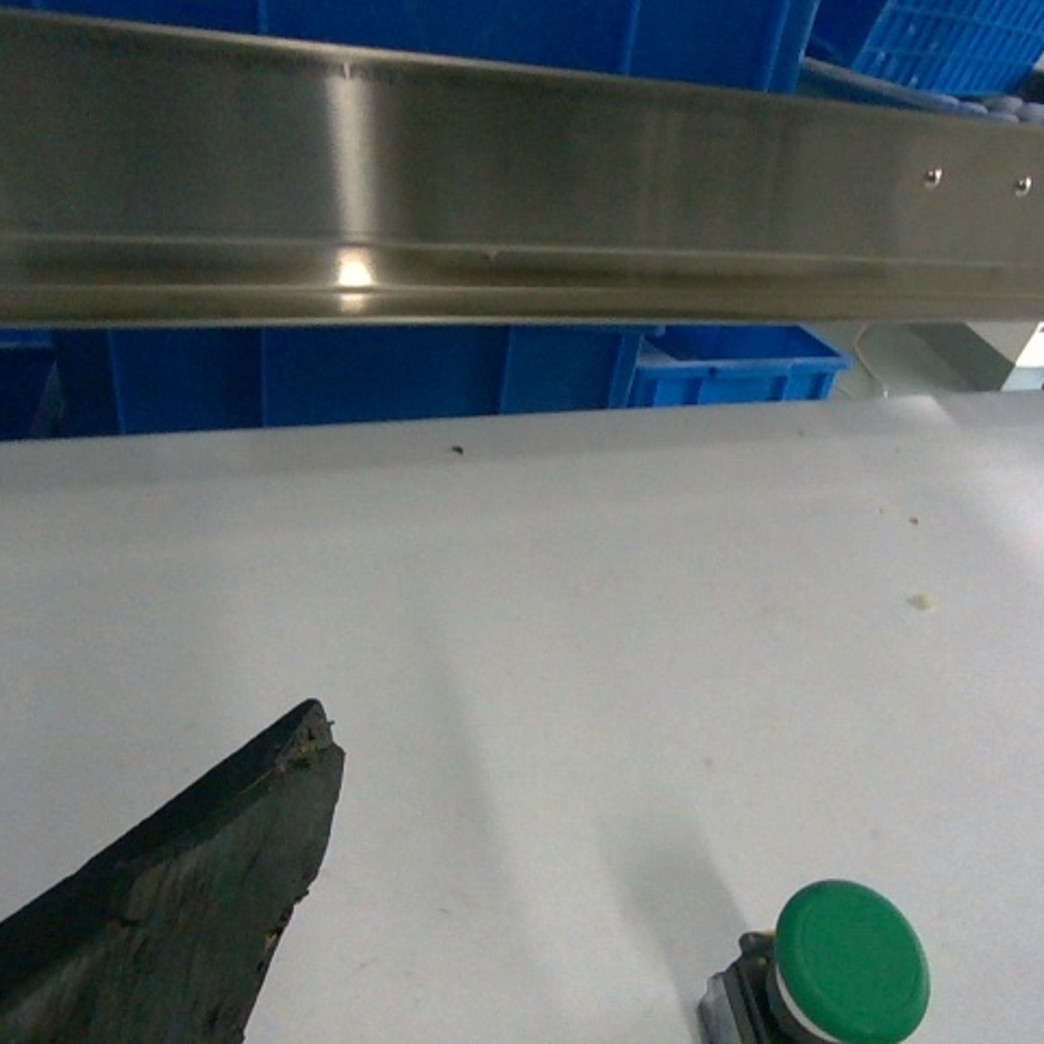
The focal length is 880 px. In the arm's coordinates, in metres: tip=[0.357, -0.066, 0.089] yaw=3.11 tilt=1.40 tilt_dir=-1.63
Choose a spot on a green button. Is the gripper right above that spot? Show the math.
Green button: at (851, 962)
Where the gripper would land: below the image
Gap right in the image: about 0.062 m
Gap up in the image: about 0.026 m
Image right, in the arm's axes = (cos(yaw), sin(yaw)) = (cos(3.11), sin(3.11)) = (-1.000, 0.032)
Image up, in the arm's axes = (-sin(yaw), cos(yaw)) = (-0.032, -1.000)
Move = gap right * image right + gap up * image up = 0.062 * (-1.000, 0.032) + 0.026 * (-0.032, -1.000) = (-0.063, -0.024) m
New position = tip + move = (0.357, -0.066) + (-0.063, -0.024) = (0.294, -0.090) m
Length of the move = sqrt((-0.063)^2 + (-0.024)^2) = 0.067 m
Lined up (within 0.02 m)? 0.067 >= 0.02, so no
